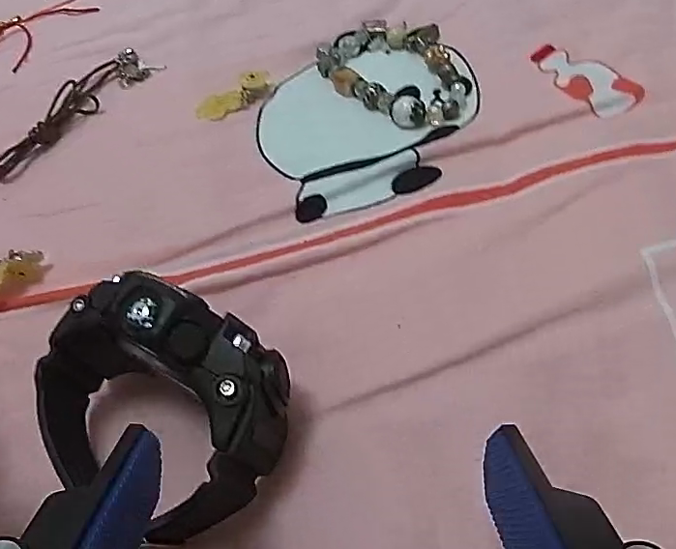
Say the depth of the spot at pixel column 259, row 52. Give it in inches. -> It's roughly 10.5 inches from the lens.
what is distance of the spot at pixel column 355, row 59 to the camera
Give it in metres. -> 0.251 metres or so.
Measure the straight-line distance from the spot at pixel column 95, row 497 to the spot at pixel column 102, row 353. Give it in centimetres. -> About 6.9 centimetres apart.
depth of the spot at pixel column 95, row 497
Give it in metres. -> 0.087 metres or so.
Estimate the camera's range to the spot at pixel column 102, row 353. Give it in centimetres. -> The camera is 15.1 centimetres from the spot at pixel column 102, row 353.
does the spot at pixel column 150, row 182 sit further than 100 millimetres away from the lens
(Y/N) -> Y
